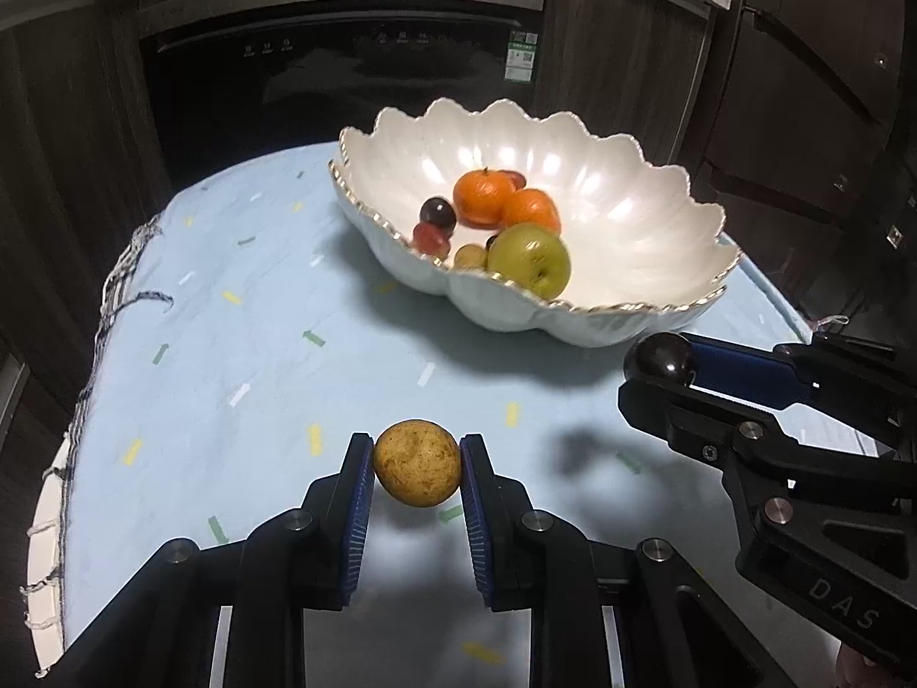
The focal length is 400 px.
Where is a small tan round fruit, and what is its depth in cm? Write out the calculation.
Location: (415, 454)
Edges: (417, 419), (417, 507)
Apparent size = 507 - 419 = 88 px
Real size: about 2.5 cm
Depth = focal length * real size / apparent size = 400 * 2.5 / 88 = 11.4 cm
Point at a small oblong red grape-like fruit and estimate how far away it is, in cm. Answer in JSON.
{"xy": [426, 234], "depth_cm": 25.1}
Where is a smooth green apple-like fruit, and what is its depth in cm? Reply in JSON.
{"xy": [527, 254], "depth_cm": 20.1}
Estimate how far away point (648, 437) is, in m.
0.180
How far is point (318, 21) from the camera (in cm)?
39.3
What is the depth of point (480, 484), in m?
0.093
